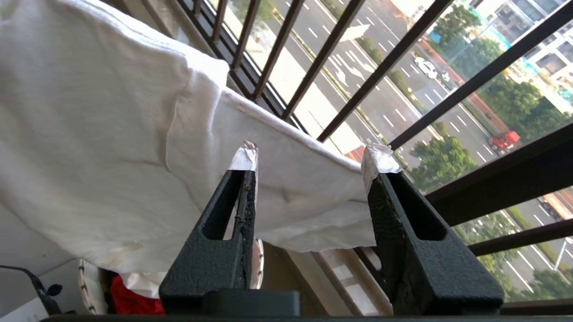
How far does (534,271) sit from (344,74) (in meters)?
0.537

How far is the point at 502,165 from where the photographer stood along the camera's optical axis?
0.509 m

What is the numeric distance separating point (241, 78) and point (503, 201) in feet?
2.489

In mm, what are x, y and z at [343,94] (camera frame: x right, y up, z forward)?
(130, 161, 688)

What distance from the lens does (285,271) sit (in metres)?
1.042

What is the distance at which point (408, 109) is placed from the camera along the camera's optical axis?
1.950 ft

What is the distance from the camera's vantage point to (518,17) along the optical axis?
0.422 meters

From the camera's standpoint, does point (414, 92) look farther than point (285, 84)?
No

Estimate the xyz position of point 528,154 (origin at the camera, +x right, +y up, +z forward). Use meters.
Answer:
(0.395, 0.013, 0.476)

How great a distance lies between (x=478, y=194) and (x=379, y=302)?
42.4cm

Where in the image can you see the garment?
[90, 134]

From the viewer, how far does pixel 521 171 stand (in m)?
0.485

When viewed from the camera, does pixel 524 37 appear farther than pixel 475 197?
No

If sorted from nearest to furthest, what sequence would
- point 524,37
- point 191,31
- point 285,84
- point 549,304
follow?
point 524,37 → point 549,304 → point 285,84 → point 191,31

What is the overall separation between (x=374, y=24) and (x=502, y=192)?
0.397 m

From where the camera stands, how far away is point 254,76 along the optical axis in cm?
91.2

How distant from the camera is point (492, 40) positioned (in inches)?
17.85

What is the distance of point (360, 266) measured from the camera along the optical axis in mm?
828
